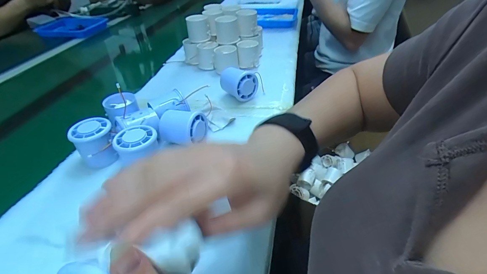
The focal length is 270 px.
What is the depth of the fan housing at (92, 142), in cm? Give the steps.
Endpoints: (87, 118), (97, 168)
Actual span: about 7.5 cm
Span in the image = sqrt((97 - 87)^2 + (168 - 118)^2) = 51 px
Depth = focal length * actual span / span in the image = 270 * 7.5 / 51 = 39.7 cm
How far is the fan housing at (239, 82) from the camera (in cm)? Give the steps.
Endpoints: (220, 84), (258, 84)
Actual span: about 7.6 cm
Span in the image = 258 - 220 = 38 px
Depth = focal length * actual span / span in the image = 270 * 7.6 / 38 = 54.0 cm
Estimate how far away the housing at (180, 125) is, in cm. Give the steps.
Endpoints: (158, 127), (207, 127)
Actual span: about 7.5 cm
Span in the image = 207 - 158 = 49 px
Depth = focal length * actual span / span in the image = 270 * 7.5 / 49 = 41.3 cm
